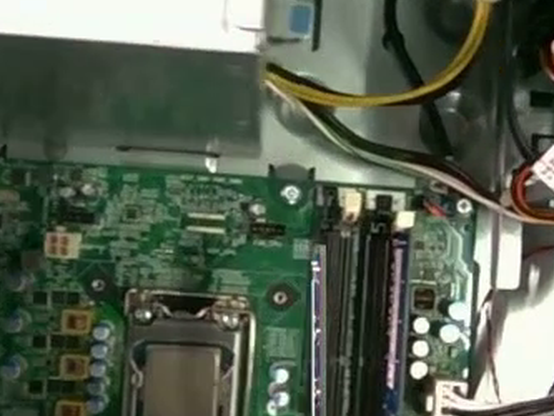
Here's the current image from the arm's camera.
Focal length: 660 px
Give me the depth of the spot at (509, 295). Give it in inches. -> 11.4
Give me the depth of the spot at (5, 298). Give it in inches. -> 10.7
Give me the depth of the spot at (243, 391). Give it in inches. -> 10.5
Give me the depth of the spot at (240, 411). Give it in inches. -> 10.5
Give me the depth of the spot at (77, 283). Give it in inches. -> 10.7
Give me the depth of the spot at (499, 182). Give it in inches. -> 11.2
